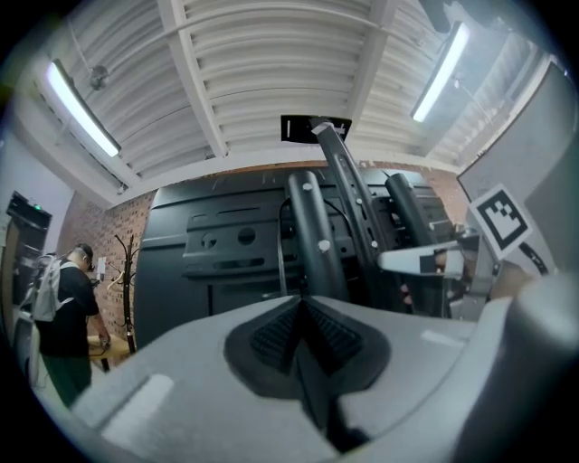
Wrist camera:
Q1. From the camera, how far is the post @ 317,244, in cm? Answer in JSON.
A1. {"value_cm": 16.7}

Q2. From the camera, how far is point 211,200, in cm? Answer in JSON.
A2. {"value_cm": 34.0}

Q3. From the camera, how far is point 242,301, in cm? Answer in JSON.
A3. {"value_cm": 24.2}

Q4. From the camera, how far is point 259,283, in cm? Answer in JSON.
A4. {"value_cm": 25.9}

